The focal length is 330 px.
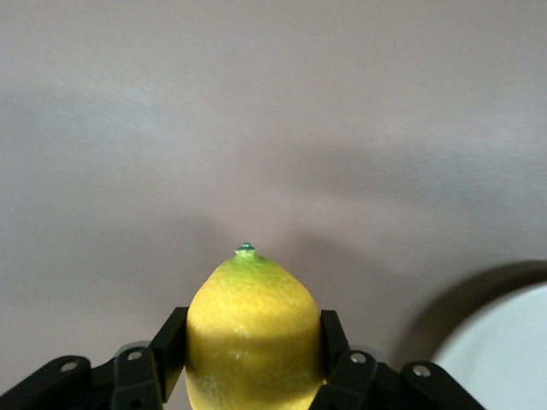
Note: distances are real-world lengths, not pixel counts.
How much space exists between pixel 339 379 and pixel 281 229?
12.6 cm

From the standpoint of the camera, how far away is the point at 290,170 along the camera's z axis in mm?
211

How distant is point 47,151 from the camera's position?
21.3cm

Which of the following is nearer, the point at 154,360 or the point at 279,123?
the point at 154,360

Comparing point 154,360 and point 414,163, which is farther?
point 414,163

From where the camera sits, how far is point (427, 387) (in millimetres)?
97

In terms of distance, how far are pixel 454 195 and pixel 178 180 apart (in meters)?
0.177

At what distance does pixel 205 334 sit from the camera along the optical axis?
12.5 centimetres

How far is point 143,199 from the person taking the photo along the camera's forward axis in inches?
8.54

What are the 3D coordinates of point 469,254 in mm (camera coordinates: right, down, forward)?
(127, 30, 216)

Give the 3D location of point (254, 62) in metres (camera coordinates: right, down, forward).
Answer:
(-0.013, -0.088, 0.199)

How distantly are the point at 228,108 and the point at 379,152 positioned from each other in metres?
0.098

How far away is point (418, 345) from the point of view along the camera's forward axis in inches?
9.05

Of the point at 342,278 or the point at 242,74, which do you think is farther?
the point at 342,278

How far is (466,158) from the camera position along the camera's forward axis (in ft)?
0.675

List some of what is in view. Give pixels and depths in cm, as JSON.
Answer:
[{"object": "lemon", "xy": [252, 333], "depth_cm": 12.1}]

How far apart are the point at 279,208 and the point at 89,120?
0.438ft

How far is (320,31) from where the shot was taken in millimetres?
195
